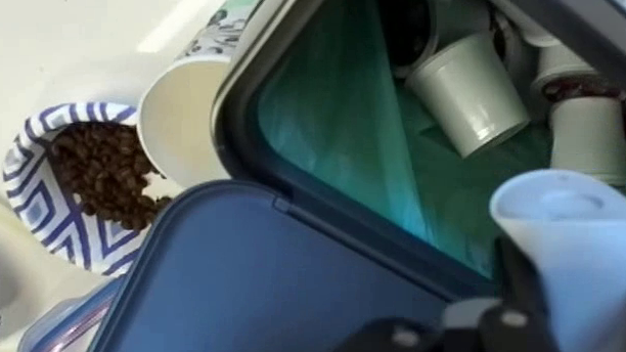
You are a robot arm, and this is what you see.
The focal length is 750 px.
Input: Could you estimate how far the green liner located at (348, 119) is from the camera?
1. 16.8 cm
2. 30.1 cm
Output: 2
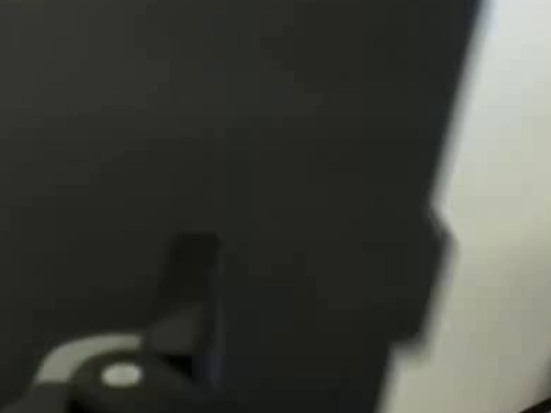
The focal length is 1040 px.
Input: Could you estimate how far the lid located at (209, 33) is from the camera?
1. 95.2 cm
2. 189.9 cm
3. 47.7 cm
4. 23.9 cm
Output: 4
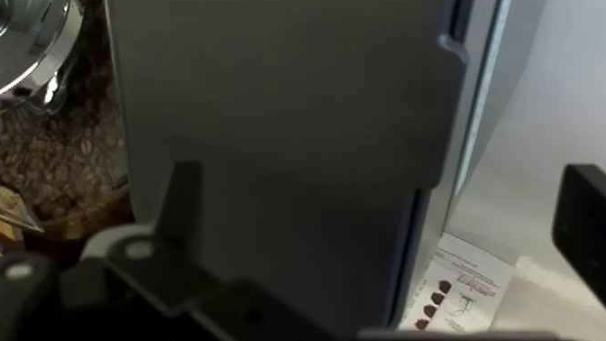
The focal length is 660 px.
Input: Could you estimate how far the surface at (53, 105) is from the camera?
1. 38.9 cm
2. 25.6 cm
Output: 1
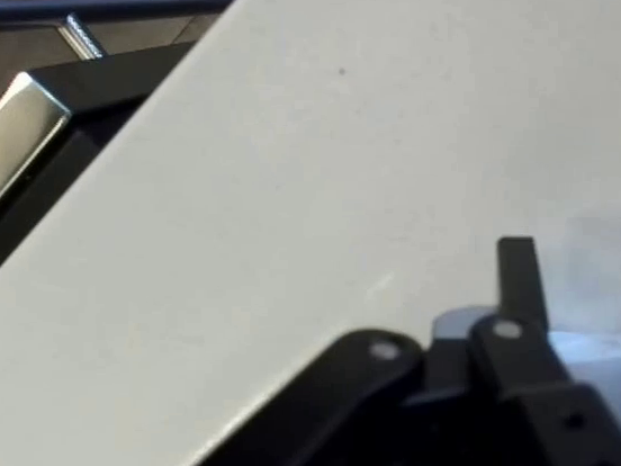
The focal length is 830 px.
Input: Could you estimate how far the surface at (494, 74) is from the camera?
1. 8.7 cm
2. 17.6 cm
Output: 2
